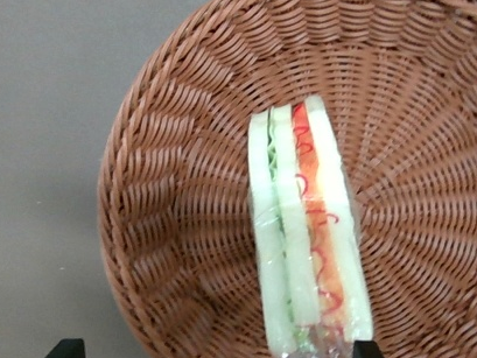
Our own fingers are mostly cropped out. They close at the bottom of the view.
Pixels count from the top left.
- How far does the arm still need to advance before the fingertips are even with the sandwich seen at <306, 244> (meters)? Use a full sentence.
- The forward offset of the sandwich seen at <306, 244> from the gripper's fingertips along the gripper's pointing direction is 0.060 meters.
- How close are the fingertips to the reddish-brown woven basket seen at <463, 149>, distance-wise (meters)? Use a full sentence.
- Measured from the fingertips, the reddish-brown woven basket seen at <463, 149> is 0.217 meters away.
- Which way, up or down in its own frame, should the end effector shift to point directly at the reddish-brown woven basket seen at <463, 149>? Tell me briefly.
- You'd move up.
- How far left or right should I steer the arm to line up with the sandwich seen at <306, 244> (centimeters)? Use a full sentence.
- The arm's lateral step to align the jaws with the sandwich seen at <306, 244> is 3.7 centimeters to the right.
